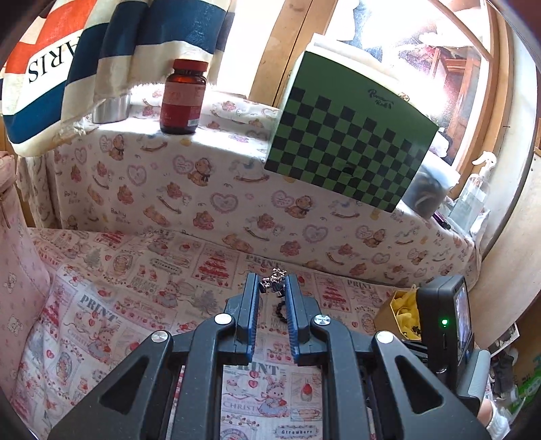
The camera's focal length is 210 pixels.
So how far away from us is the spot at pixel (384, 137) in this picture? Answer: 178 mm.
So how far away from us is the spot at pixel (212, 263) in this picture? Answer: 269 mm.
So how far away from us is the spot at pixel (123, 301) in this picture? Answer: 178 mm.
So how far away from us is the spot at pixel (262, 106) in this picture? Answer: 303 mm.
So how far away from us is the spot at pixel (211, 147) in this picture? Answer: 223 mm.
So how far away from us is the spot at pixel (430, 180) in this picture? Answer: 256 mm.
